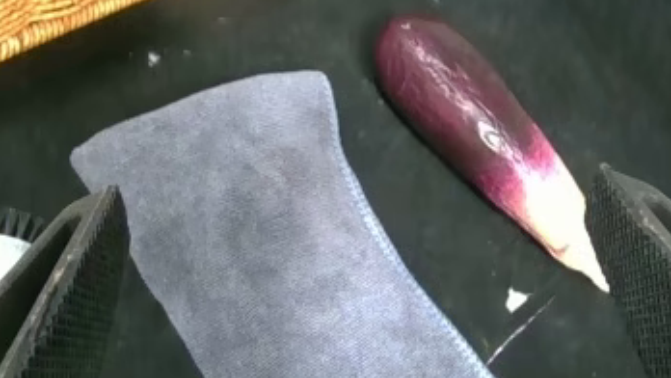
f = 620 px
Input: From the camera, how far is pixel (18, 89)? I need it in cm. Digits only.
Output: 25.8
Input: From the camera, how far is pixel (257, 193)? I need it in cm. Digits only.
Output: 24.6
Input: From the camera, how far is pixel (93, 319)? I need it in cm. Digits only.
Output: 9.9
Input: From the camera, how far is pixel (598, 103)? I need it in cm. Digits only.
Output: 36.4
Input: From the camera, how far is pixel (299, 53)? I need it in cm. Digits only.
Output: 31.1
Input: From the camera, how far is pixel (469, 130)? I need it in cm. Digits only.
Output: 29.2
